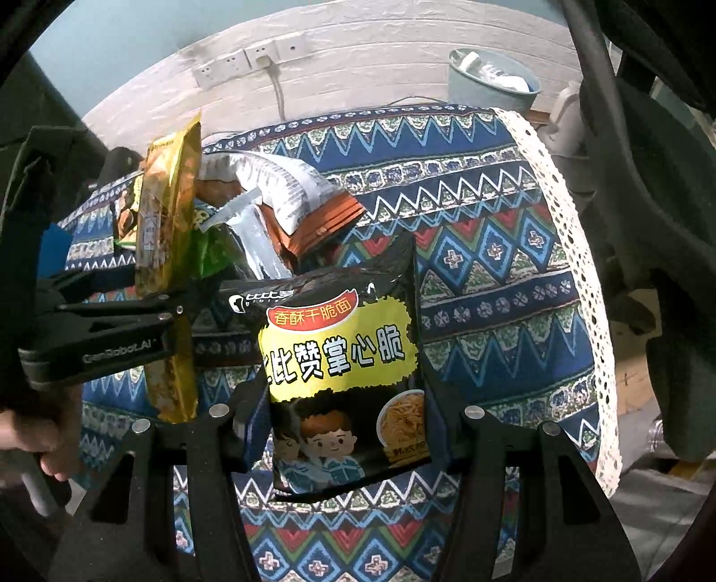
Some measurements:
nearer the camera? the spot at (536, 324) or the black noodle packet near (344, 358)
The black noodle packet near (344, 358).

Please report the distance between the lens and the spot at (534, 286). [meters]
0.160 m.

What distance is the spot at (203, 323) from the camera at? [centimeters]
20.6 cm.

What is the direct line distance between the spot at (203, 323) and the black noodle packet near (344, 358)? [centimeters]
16.7 cm.

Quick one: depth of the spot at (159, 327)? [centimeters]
10.4 cm.

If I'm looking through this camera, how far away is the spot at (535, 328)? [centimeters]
15.2 cm.

